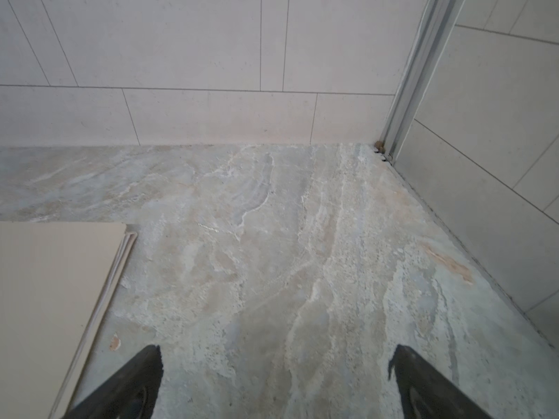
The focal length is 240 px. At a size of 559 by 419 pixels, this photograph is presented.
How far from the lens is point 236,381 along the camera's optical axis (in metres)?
0.157

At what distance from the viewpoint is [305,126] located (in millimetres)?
451

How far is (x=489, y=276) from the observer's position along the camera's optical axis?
0.932 feet

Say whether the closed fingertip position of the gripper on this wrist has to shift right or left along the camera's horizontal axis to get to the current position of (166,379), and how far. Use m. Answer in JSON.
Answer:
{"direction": "left", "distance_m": 0.076}

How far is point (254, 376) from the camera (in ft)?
0.526

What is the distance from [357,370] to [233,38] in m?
0.407

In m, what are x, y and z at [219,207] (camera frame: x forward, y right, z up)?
(0.290, -0.074, 0.001)

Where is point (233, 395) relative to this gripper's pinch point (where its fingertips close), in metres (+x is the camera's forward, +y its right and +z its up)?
(0.060, -0.028, -0.061)

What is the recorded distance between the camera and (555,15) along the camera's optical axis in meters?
0.229

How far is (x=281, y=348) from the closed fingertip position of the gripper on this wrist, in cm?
9.5

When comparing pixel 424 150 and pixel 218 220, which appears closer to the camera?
pixel 218 220

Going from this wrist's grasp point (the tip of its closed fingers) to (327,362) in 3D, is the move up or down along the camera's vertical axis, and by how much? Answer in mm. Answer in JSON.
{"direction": "down", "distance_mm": 51}

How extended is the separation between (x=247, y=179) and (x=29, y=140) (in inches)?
13.41

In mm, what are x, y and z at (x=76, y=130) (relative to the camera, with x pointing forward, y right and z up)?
(366, -315, 114)

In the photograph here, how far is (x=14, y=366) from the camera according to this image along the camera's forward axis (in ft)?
0.502

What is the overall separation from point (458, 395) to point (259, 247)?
0.650 feet

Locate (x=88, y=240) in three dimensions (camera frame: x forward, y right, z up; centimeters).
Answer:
(23.8, -19.7, -3.0)

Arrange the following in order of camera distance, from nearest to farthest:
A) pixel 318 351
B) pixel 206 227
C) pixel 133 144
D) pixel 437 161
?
1. pixel 318 351
2. pixel 206 227
3. pixel 437 161
4. pixel 133 144

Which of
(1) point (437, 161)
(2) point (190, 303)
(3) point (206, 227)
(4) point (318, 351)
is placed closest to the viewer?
(4) point (318, 351)

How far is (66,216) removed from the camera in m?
0.262

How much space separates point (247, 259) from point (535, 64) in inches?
13.15

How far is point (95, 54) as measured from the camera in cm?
32.6

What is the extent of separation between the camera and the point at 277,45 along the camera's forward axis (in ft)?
1.218

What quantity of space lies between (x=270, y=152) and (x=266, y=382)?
319 mm

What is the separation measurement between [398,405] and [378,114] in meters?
0.421

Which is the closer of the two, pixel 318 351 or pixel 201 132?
pixel 318 351

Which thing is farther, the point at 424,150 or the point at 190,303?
the point at 424,150
